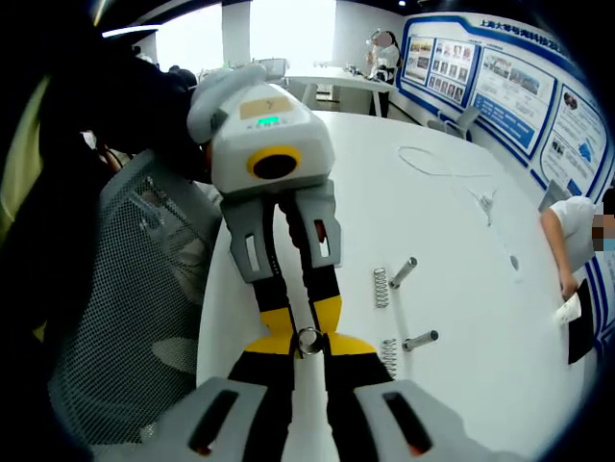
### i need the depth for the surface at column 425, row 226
12.7 inches

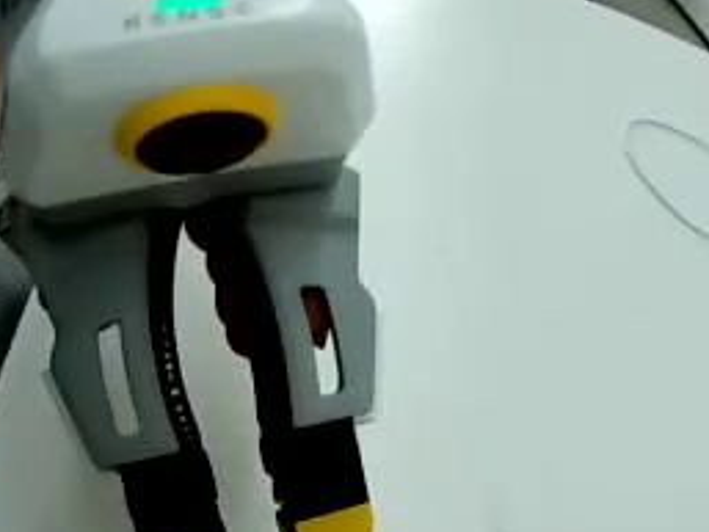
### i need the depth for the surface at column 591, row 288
13.8 inches

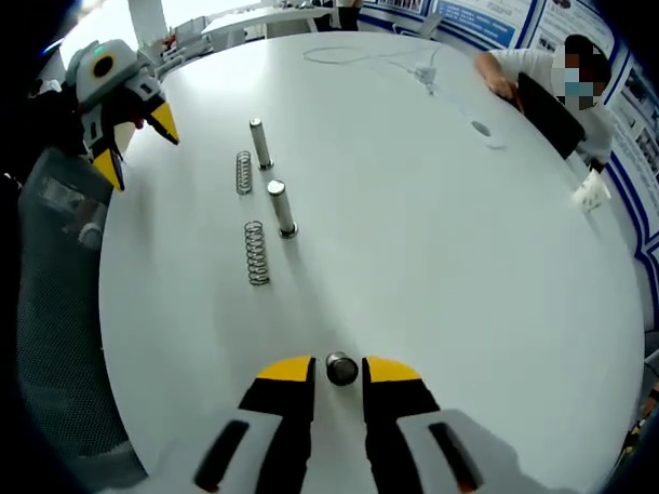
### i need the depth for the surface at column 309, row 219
7.8 inches

